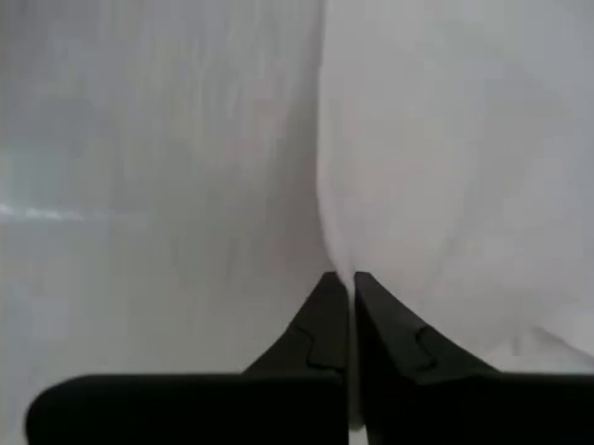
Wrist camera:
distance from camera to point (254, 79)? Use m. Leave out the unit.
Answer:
0.171
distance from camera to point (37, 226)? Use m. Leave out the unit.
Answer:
0.177
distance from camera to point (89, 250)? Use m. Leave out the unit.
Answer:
0.176
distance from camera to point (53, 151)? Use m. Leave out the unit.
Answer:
0.176
